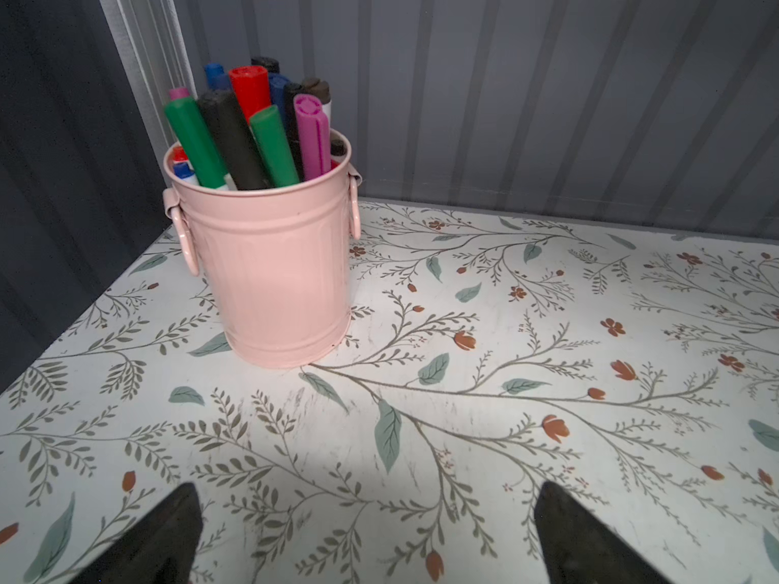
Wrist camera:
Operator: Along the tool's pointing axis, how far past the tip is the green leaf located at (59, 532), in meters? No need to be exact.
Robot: 0.04 meters
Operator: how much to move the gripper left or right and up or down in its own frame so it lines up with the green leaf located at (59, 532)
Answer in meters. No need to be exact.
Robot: left 0.14 meters / down 0.07 meters
